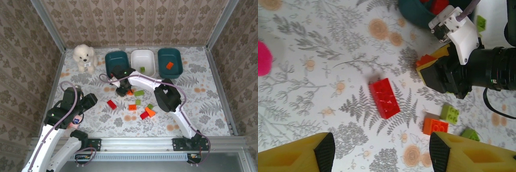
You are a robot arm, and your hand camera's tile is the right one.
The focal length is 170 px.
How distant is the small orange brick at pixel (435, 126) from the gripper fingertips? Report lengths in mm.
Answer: approximately 269mm
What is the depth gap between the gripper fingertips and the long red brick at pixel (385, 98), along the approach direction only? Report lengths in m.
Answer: approximately 0.172m
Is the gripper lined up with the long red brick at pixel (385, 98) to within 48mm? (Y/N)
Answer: N
